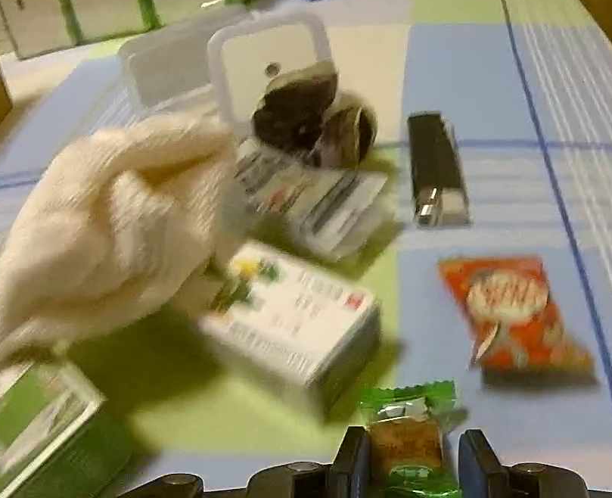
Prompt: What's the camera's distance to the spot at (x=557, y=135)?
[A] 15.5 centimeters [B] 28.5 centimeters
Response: B

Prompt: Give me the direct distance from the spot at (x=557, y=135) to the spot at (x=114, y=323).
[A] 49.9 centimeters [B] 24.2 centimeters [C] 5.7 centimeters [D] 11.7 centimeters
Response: B

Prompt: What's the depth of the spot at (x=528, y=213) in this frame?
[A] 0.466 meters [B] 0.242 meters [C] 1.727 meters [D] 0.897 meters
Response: B

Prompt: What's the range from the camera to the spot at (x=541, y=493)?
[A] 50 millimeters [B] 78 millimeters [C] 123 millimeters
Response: B

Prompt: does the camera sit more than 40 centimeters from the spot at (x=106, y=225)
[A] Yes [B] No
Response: B

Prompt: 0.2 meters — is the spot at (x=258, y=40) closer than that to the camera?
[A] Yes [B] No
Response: B

